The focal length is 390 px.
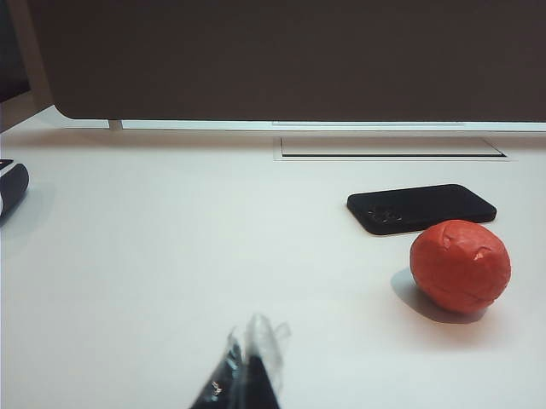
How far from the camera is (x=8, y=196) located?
44.0cm

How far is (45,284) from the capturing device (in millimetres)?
351

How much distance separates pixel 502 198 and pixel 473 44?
30.4cm

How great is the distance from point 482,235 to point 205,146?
47.7 centimetres

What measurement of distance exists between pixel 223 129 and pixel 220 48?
0.153 metres

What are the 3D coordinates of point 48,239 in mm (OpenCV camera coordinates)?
(-247, 36, 414)

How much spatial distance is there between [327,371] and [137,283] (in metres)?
0.187

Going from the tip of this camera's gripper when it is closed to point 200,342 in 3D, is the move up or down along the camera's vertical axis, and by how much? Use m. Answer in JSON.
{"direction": "down", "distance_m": 0.066}

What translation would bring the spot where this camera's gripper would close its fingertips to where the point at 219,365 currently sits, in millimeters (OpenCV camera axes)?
(-33, 75, 179)

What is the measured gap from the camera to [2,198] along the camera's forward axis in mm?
420

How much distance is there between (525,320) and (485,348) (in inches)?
2.16

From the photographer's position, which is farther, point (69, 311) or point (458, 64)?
point (458, 64)

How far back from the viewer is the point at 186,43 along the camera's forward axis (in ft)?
2.136

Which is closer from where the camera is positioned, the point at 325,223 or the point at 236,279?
the point at 236,279

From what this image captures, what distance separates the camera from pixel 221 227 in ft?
1.440

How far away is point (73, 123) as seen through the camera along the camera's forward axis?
0.767 metres

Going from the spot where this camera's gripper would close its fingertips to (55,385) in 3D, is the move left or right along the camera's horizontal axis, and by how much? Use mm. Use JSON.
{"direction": "left", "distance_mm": 142}

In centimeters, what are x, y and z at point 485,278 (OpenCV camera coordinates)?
(15.6, 5.5, 29.5)

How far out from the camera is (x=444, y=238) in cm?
30.9

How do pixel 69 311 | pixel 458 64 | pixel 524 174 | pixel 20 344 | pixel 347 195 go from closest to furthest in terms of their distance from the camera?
pixel 20 344 → pixel 69 311 → pixel 347 195 → pixel 524 174 → pixel 458 64

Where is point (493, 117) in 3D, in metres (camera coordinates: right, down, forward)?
(0.403, -0.167, 0.736)

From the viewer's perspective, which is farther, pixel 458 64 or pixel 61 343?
pixel 458 64

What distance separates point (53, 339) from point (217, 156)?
0.388 meters

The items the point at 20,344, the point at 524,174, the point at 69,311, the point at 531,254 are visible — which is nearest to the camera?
the point at 20,344

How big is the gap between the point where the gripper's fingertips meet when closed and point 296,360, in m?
0.202

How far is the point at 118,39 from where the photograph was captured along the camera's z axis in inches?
25.40

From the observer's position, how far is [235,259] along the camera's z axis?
0.387 m
